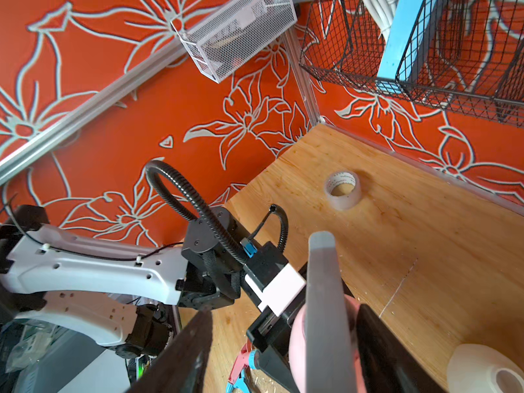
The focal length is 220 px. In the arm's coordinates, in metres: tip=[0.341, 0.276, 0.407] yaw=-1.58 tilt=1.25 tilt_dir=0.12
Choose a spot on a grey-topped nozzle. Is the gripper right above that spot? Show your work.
Grey-topped nozzle: at (323, 299)
Spot straight below the gripper: (371, 391)
Offset right in the picture: about 0.018 m (measured in the arm's xy plane; from this camera angle, the point appears left of the landing spot)
Offset up in the picture: about 0.003 m
Picture right, in the arm's axes = (cos(yaw), sin(yaw)) = (cos(-1.58), sin(-1.58)) = (-0.009, -1.000)
Picture up, in the arm's axes = (-sin(yaw), cos(yaw)) = (1.000, -0.009)
Move = offset right * picture right + offset up * picture up = 0.018 * (-0.009, -1.000) + 0.003 * (1.000, -0.009) = (0.003, -0.018) m
New position = tip + move = (0.341, 0.276) + (0.003, -0.018) = (0.344, 0.258) m
Length of the move = sqrt(0.003^2 + (-0.018)^2) = 0.018 m
Lined up (within 0.02 m)? 0.018 < 0.02, so yes
